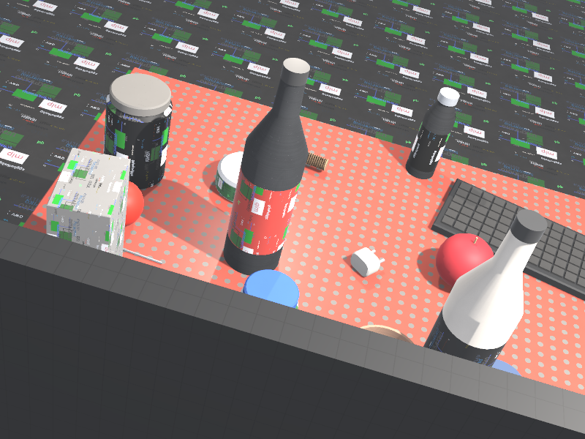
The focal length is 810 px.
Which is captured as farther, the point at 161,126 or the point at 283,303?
the point at 161,126

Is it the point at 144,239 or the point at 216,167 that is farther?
the point at 216,167

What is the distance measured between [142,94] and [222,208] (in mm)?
195

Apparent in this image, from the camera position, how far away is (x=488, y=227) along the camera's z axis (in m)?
1.201

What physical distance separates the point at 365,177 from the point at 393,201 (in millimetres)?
61

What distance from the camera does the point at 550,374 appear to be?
3.408 feet

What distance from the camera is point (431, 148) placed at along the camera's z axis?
1.240 m

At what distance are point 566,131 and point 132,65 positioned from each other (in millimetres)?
1440

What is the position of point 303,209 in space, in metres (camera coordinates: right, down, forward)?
(0.015, -0.014, 1.174)

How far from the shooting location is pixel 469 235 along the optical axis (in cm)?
109.8

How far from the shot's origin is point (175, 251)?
1.063m

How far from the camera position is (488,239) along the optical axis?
1.182m

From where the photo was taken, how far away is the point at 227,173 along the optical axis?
1.144 meters

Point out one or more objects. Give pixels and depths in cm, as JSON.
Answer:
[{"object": "bottle", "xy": [433, 135], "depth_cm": 122.5}, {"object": "jar", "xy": [139, 126], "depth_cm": 105.0}, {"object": "charger", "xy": [365, 261], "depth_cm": 108.4}]

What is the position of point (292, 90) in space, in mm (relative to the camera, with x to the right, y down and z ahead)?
(0, -142, 890)

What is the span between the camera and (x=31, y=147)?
83.91 inches

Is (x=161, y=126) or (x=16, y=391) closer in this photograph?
(x=16, y=391)

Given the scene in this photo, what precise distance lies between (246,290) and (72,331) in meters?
0.531
